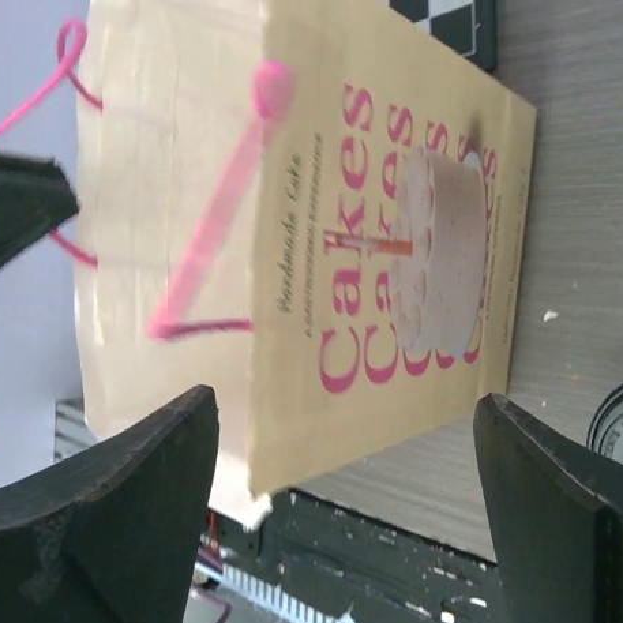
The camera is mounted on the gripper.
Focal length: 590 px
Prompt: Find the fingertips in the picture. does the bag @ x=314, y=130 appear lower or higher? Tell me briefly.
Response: In the picture, the bag @ x=314, y=130 appears higher than the fingertips.

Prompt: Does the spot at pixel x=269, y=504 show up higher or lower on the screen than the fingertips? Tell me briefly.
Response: In the 2D image, the spot at pixel x=269, y=504 appears lower than the fingertips.

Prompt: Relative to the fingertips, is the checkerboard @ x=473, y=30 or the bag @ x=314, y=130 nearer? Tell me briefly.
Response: The bag is nearest.

